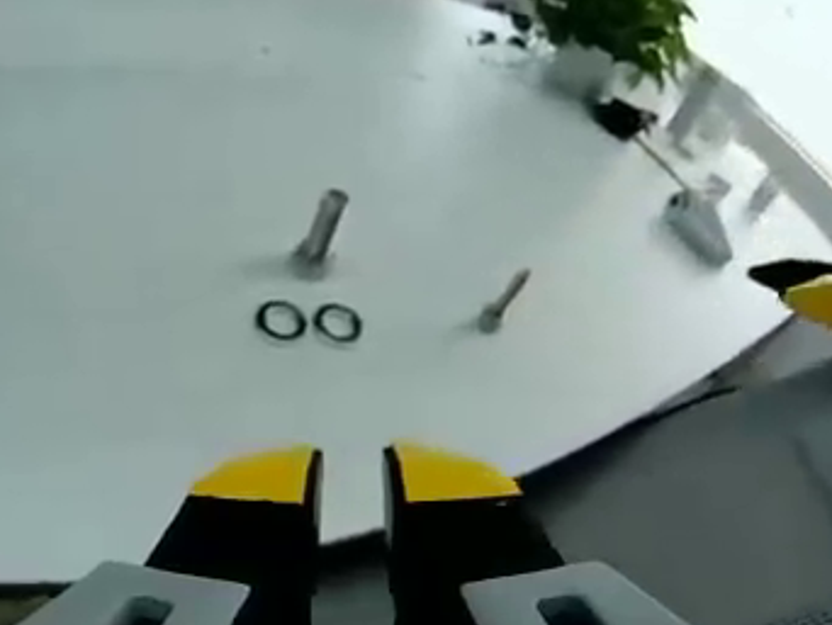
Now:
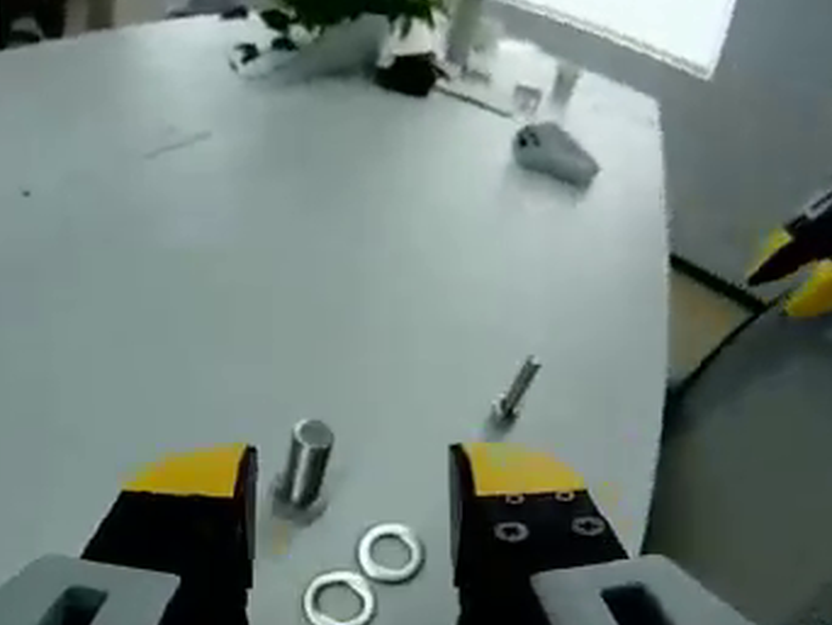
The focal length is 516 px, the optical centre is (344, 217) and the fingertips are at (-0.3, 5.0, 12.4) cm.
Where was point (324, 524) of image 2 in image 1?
[311, 286]
